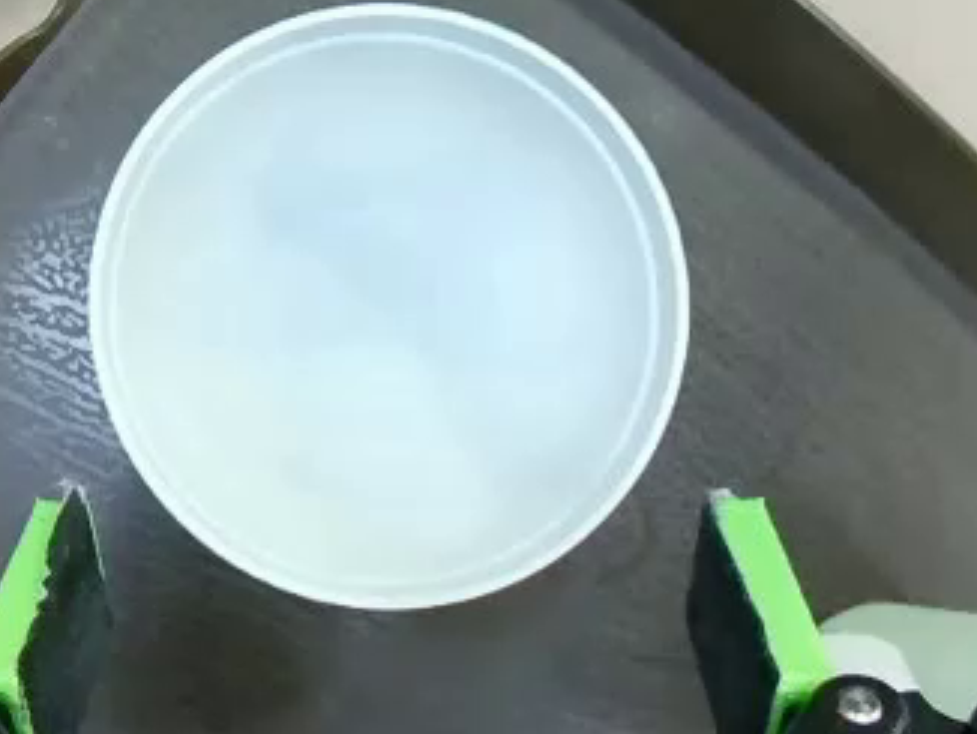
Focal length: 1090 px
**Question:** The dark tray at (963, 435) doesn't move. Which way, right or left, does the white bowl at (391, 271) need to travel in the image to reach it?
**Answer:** right

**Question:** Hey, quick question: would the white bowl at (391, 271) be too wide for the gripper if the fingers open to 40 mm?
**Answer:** yes

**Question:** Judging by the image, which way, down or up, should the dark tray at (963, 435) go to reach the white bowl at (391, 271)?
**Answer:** up

